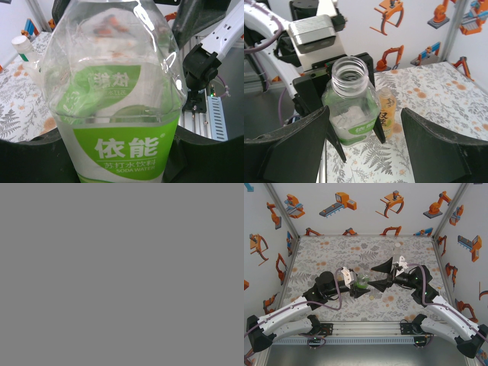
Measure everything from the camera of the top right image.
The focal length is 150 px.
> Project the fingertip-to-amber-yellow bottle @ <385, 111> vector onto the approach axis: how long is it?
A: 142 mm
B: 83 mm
A
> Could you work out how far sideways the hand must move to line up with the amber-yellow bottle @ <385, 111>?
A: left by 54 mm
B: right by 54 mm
B
